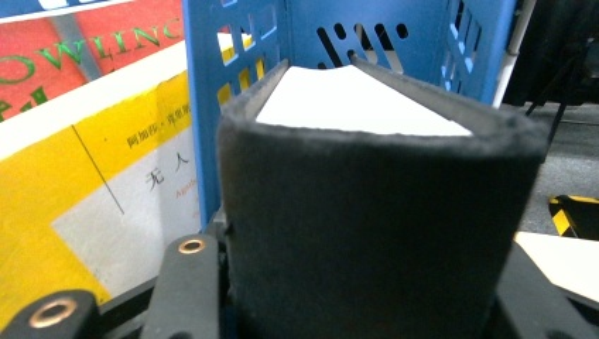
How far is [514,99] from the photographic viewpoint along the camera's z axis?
1.768m

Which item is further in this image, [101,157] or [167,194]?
[167,194]

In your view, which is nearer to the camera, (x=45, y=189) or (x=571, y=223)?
(x=45, y=189)

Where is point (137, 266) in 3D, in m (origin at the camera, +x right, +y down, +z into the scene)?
(-0.057, 0.034, 0.108)

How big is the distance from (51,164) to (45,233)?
0.019 meters

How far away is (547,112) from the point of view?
1.736 m

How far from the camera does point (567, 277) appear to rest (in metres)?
0.275

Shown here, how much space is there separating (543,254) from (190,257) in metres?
0.350

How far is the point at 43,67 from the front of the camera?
0.343 ft

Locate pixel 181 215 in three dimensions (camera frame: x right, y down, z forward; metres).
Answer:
(-0.045, 0.018, 0.119)

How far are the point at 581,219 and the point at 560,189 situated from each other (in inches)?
8.60

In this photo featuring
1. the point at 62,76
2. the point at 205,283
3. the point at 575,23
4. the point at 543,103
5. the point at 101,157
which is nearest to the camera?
the point at 205,283

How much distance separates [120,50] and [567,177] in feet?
5.619

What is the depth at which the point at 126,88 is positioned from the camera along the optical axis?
0.095 meters

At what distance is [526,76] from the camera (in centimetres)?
165.3

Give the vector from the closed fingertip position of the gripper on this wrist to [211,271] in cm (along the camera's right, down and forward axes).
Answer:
(-2.8, 1.6, -4.4)

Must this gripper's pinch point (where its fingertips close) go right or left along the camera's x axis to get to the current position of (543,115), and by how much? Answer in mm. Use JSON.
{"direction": "right", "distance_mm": 1365}

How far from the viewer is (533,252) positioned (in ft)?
0.983

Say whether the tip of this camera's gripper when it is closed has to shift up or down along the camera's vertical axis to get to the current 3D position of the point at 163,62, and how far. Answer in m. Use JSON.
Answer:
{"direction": "up", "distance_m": 0.047}

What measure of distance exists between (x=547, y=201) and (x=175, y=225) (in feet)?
4.958

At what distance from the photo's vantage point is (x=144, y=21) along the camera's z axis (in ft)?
0.407

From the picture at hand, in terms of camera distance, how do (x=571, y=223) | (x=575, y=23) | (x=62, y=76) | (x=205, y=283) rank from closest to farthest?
(x=205, y=283), (x=62, y=76), (x=571, y=223), (x=575, y=23)

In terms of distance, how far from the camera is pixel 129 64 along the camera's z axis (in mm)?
127

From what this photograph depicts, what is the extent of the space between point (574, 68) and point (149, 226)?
1.900 metres

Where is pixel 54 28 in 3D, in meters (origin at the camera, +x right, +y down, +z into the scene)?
(-0.082, -0.047, 0.103)

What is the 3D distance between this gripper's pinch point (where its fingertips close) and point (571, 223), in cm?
134.9

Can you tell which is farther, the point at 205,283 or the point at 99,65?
the point at 99,65
